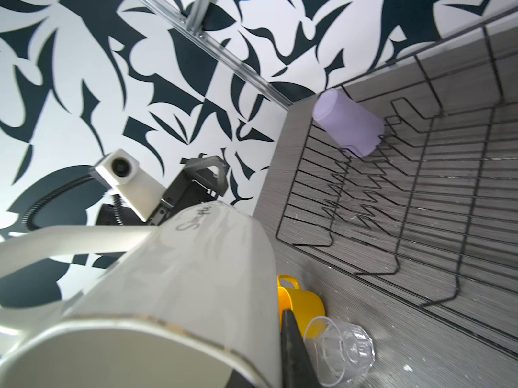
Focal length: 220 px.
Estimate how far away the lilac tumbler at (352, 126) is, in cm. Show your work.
True size ≈ 13.9 cm
Endpoints: (316, 101), (377, 144)
Apparent size = √((377 - 316)² + (144 - 101)²) = 75 px
Distance from the camera = focal length · true size / apparent size = 220 · 13.9 / 75 = 40.8 cm
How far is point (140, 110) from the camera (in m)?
0.626
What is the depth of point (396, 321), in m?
0.337
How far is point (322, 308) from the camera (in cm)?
43.3
